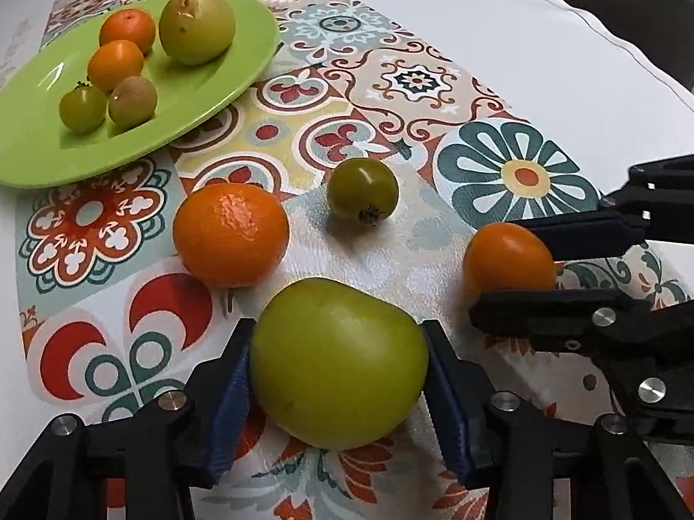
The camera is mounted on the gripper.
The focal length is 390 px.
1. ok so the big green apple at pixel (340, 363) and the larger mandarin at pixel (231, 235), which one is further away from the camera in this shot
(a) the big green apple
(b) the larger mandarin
(b) the larger mandarin
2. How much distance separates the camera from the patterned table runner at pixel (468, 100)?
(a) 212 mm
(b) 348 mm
(a) 212 mm
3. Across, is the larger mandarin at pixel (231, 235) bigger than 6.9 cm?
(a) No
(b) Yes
(a) No
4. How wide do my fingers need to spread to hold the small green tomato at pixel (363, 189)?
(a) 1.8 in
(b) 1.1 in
(b) 1.1 in
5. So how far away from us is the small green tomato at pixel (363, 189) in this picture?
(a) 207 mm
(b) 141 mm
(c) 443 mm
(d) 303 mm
(b) 141 mm
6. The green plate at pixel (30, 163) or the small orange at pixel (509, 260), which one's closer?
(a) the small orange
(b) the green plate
(a) the small orange
